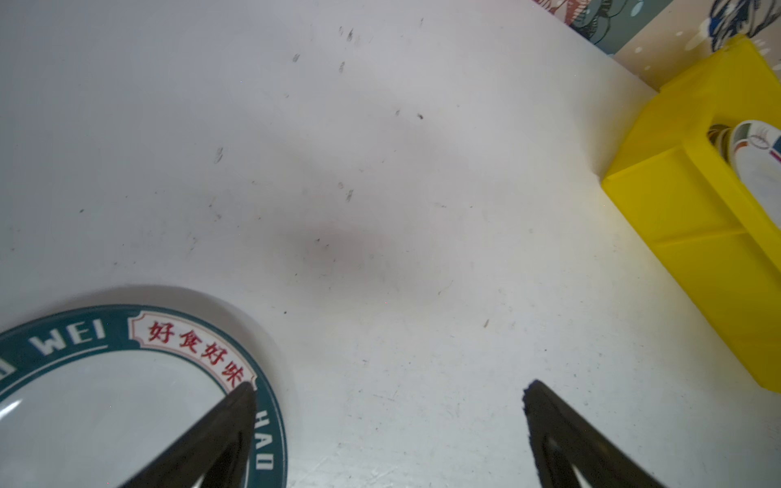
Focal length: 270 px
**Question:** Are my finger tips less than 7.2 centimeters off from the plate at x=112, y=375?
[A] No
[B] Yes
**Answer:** A

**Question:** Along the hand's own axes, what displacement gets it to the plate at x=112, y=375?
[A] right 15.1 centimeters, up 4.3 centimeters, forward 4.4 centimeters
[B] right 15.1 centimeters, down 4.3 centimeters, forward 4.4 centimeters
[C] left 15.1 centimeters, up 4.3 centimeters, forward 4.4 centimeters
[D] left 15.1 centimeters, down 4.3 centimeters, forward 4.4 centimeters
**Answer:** D

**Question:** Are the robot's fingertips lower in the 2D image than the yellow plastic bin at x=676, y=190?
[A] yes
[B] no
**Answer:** A

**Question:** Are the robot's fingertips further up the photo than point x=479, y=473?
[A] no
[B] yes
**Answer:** B

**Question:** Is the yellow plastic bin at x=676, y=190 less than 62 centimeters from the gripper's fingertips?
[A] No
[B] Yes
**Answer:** B

